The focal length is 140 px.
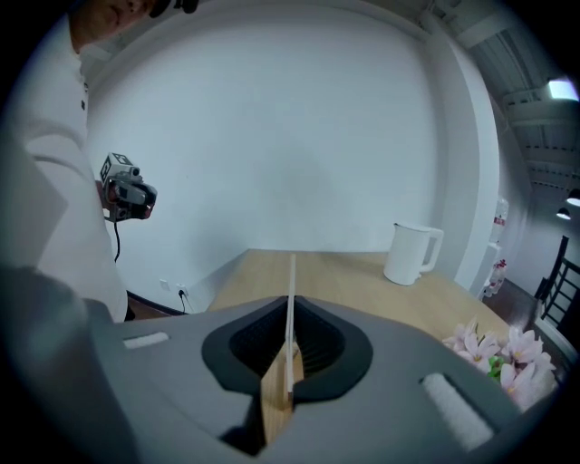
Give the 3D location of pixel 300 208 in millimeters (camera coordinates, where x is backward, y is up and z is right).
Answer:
(-655, 101, 45)

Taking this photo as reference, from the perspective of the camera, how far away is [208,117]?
52.4 cm

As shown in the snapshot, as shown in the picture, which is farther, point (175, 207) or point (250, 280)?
point (175, 207)

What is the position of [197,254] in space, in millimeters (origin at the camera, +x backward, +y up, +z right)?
(-728, -148, -568)

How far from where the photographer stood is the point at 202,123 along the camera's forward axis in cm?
53.2

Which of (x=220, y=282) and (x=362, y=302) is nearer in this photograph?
(x=362, y=302)

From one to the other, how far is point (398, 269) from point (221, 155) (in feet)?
3.007

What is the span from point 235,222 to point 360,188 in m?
0.656

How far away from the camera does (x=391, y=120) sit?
515 millimetres

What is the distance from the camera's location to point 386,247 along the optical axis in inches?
27.94

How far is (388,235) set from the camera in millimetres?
689

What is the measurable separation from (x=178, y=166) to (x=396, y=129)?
1201 millimetres

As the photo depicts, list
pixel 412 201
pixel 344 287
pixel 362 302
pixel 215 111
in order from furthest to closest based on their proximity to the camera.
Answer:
1. pixel 412 201
2. pixel 215 111
3. pixel 344 287
4. pixel 362 302

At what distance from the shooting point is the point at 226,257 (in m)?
0.730

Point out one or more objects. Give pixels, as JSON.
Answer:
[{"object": "card", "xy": [292, 273]}, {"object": "wooden holder", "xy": [275, 398]}]

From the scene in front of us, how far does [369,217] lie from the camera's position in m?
0.663

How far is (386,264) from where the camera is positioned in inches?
19.42

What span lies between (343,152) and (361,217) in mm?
338
